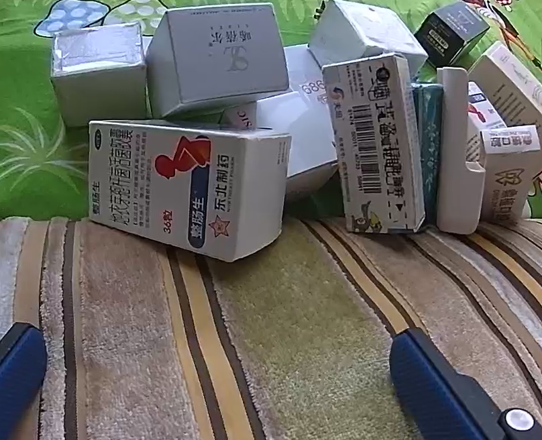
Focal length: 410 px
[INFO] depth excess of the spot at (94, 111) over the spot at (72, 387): 9.1 centimetres
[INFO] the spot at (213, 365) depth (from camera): 10.5 centimetres
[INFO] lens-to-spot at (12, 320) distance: 10.1 centimetres
